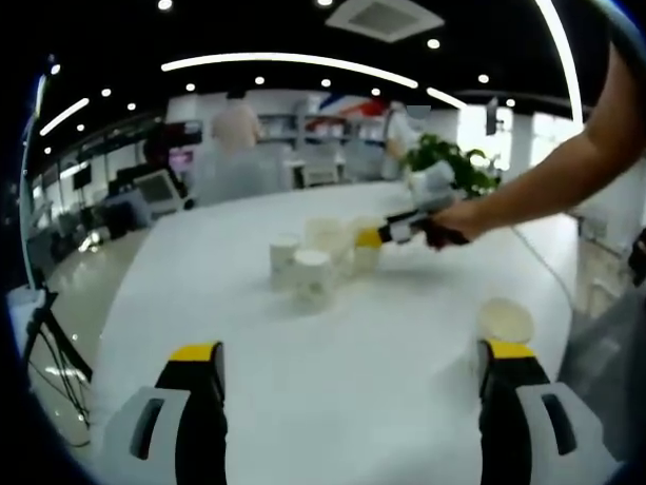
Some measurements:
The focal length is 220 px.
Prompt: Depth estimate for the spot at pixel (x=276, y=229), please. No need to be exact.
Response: Approximately 651 mm.

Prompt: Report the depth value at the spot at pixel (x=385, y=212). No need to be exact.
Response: Roughly 789 mm from the viewpoint.

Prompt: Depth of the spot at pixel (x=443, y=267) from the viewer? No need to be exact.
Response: That's 432 mm.

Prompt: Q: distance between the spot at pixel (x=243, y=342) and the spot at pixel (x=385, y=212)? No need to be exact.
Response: It comes to 662 mm.

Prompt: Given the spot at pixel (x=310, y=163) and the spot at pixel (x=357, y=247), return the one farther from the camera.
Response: The spot at pixel (x=310, y=163) lies farther out.

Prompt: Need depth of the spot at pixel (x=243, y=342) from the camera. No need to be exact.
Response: The camera is 273 mm from the spot at pixel (x=243, y=342).

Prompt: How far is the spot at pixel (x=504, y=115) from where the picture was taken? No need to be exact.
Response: Looks like 3500 mm.

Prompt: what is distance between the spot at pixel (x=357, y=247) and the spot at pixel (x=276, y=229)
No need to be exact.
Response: The distance is about 335 mm.

